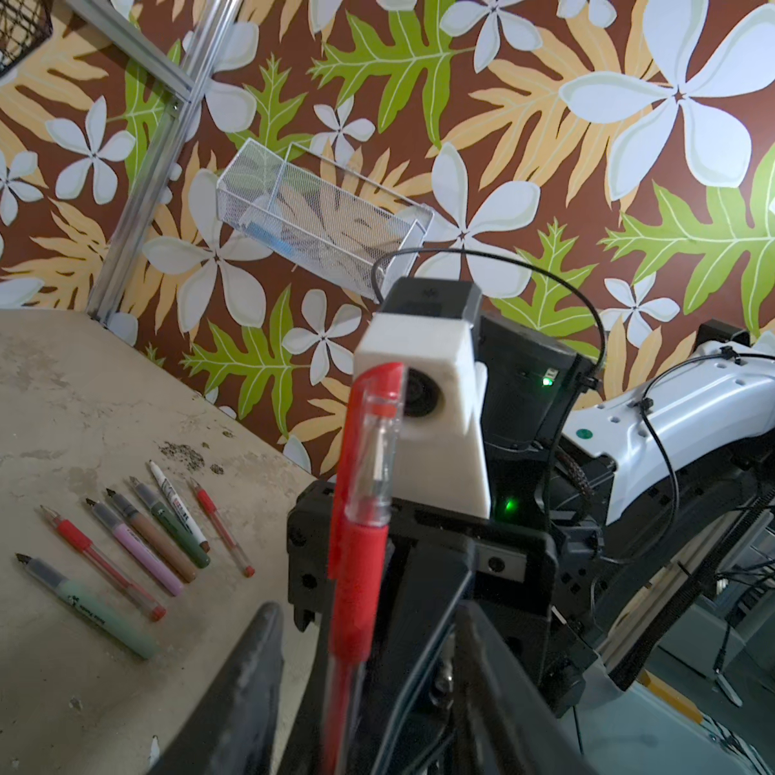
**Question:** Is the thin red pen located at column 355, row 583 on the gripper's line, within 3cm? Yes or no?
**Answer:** Yes.

